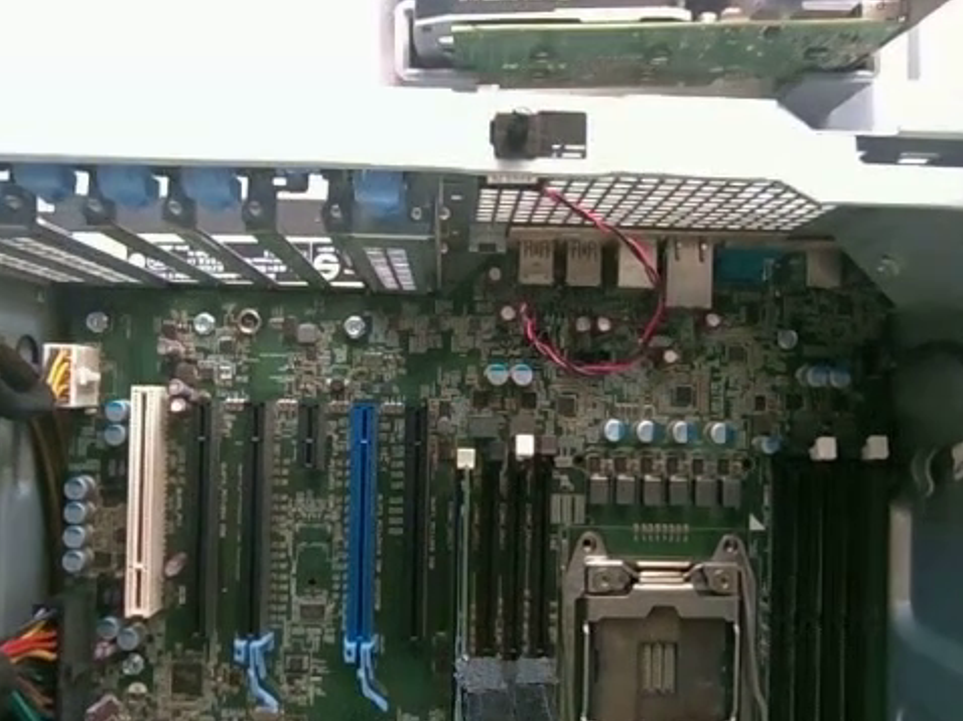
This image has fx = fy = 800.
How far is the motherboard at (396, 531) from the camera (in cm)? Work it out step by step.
Real size ≈ 27.5 cm
Opposite edges: (65, 562), (769, 497)
Size in pixels = sqrt((769 - 65)^2 + (562 - 497)^2) = 707 px
Depth = focal length * real size / size in pixels = 800 * 27.5 / 707 = 31.1 cm
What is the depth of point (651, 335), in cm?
31.5
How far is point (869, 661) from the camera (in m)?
0.31
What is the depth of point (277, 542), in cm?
31.0
